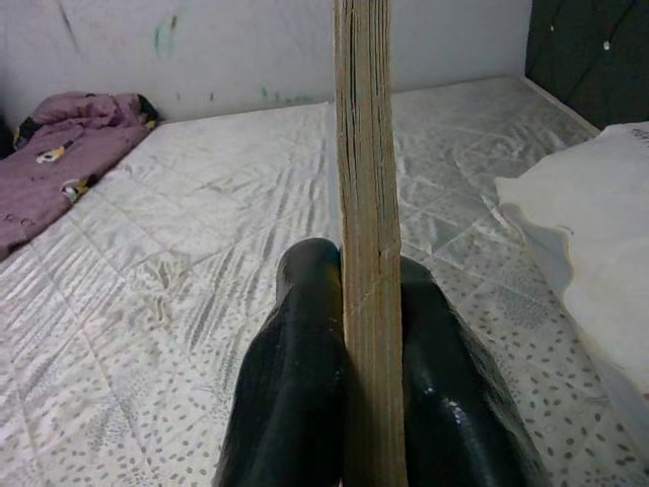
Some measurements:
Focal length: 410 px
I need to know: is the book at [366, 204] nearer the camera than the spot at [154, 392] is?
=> yes
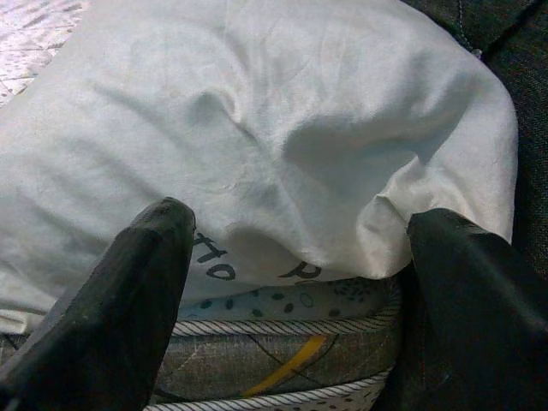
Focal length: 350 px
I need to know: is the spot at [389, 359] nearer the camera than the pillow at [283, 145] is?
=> no
